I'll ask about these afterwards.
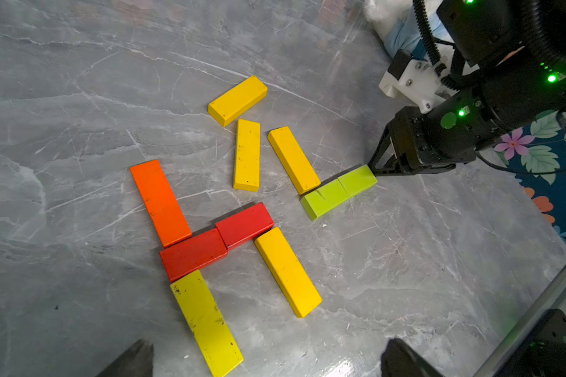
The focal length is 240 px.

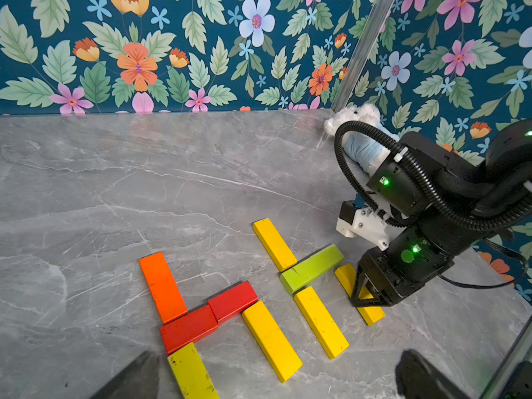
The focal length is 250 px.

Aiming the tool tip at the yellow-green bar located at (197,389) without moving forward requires 3.6 in left and 6.9 in down.
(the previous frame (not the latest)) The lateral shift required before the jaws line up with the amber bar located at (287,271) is 0.6 in right.
